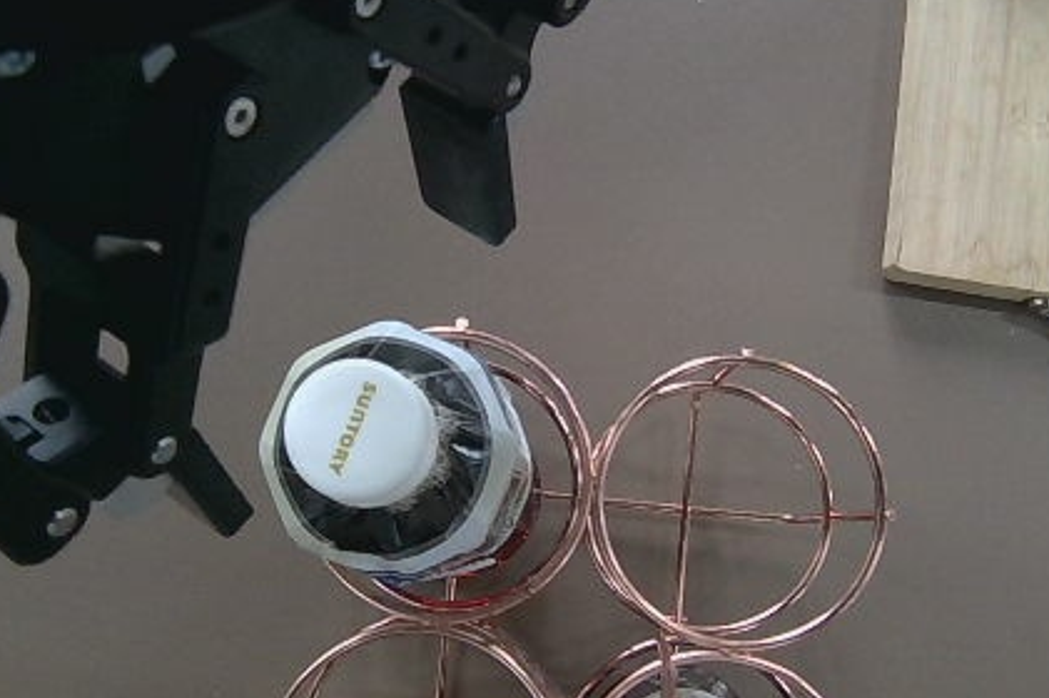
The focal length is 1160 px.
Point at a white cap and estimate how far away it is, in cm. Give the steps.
Pixel: (360, 427)
Opposite edges: (295, 389), (424, 475)
Size in pixels = sqrt((424 - 295)^2 + (475 - 389)^2) = 155 px
Real size ≈ 3.4 cm
Distance = focal length * real size / size in pixels = 1160 * 3.4 / 155 = 25.4 cm
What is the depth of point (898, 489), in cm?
46.6
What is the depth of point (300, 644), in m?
0.45
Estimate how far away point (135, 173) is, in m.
0.15
